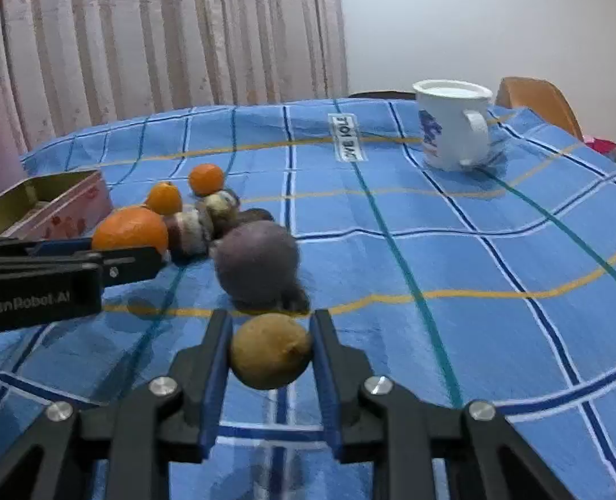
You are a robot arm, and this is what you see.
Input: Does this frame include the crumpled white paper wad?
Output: No
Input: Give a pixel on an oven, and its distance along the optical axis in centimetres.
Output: I can't spot any oven.
Input: Please report the distance between the lens and the small brown fruit at [271, 350]. No need to be exact.
Output: 10 centimetres
